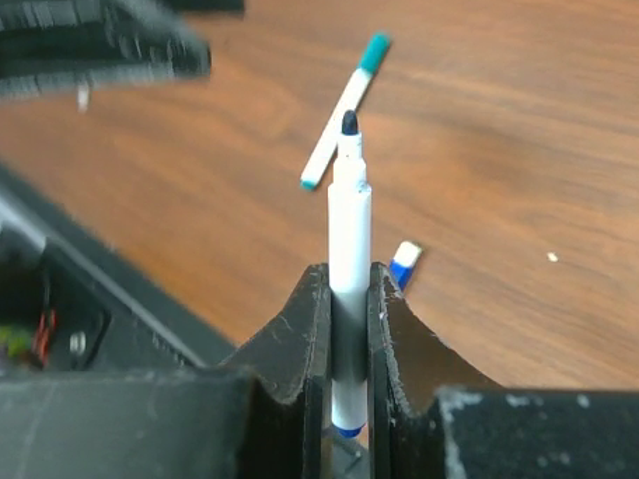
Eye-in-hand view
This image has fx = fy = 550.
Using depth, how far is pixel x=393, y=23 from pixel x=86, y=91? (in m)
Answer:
roughly 0.346 m
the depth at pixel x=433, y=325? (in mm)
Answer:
346 mm.
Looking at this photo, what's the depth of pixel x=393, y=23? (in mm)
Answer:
Close to 389 mm.
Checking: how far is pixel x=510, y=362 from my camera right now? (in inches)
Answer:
The depth is 12.5 in.
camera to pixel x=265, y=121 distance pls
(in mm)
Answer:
The depth is 441 mm.
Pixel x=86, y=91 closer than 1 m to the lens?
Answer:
Yes.
